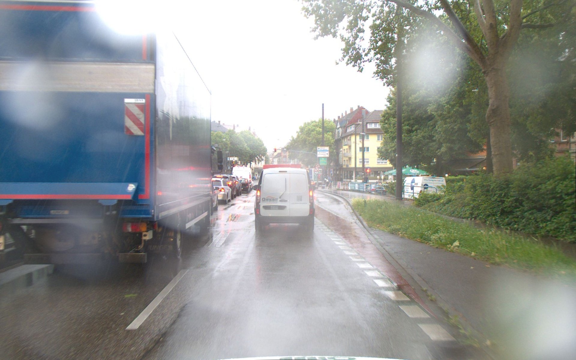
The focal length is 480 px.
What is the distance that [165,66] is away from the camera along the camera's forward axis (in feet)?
22.6

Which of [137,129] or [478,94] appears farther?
[478,94]

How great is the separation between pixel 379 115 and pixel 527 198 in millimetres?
38944

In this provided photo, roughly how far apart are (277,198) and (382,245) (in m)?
3.50

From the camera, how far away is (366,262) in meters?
8.87

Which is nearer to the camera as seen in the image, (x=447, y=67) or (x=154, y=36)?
(x=154, y=36)

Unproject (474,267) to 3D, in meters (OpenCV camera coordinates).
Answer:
(3.04, 1.45, 8.12)

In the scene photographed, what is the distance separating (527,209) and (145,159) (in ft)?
35.2

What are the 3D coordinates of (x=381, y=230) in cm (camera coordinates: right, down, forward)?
(258, 148, 1404)

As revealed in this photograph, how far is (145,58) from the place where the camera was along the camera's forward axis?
6606mm

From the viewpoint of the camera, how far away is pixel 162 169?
21.7 ft

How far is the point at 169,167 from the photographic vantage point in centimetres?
665

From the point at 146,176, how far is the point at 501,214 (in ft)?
38.0

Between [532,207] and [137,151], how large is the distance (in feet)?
35.0

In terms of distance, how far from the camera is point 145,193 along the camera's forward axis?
6574 mm

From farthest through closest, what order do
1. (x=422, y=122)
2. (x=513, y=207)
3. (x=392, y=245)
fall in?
(x=422, y=122) > (x=513, y=207) > (x=392, y=245)

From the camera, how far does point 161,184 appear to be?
21.6 ft

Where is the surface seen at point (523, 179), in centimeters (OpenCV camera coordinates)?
(635, 7, 1335)

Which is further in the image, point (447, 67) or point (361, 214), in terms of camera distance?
point (447, 67)

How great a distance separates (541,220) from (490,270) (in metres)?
5.85

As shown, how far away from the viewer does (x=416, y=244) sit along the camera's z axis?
11.0m

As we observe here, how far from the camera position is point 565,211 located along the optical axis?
38.0 ft

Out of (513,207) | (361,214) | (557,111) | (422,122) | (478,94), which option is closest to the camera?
(513,207)
